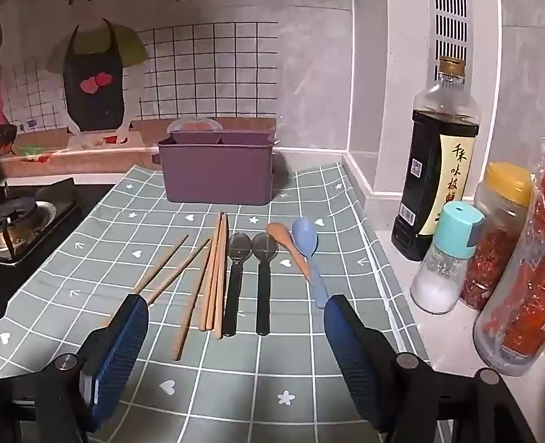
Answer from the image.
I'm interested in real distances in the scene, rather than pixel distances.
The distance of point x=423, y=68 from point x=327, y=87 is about 0.234 meters.
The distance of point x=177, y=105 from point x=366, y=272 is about 0.477 meters.
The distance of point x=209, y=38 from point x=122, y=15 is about 0.198 meters.
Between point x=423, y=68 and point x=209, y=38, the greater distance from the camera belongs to point x=209, y=38.
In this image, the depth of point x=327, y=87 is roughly 0.556 meters.
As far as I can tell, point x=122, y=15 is 0.471 meters from the camera.
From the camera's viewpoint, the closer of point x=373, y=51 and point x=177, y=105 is point x=373, y=51.
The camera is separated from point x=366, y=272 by 0.368 meters.
